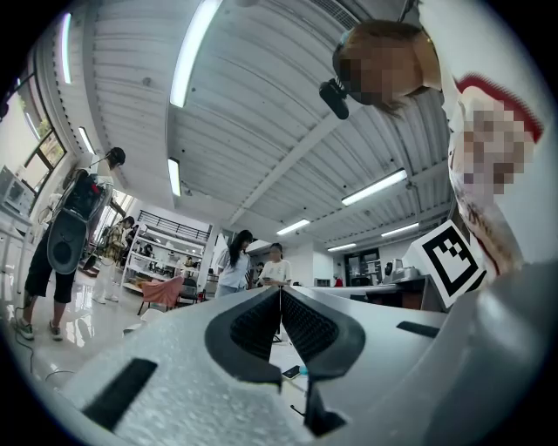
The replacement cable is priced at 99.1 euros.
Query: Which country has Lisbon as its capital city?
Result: Lisbon is the capital city of Portugal.
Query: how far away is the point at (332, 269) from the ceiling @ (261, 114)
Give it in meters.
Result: 5.96
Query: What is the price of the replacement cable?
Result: The replacement cable is priced at 99.1 euros.
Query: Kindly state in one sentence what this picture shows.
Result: The picture shows a fisheye view from behind a dark gripper in a brightly lit indoor workspace where several people are present.
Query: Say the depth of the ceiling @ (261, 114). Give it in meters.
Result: 1.46
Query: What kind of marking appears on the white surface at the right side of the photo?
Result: A black-and-white square fiducial marker
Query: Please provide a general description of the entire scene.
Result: The photo offers a wide-angle view of a bright indoor workspace with a ribbed ceiling and long light fixtures. A dark two-jawed gripper extends over a pale surface in the foreground, and a person leans in from the upper right. Several other people stand farther back, near shelving and other furnishings.
